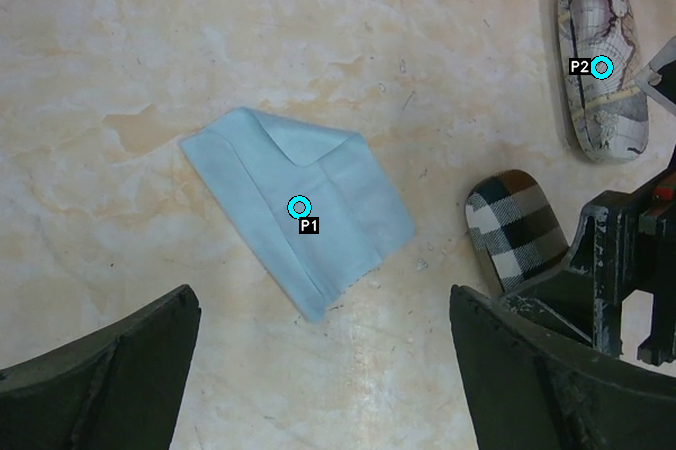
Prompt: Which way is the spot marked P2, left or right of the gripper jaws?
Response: right

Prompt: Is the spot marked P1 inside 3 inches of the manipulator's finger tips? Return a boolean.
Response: false

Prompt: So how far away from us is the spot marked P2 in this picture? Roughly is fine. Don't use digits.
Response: thirteen inches

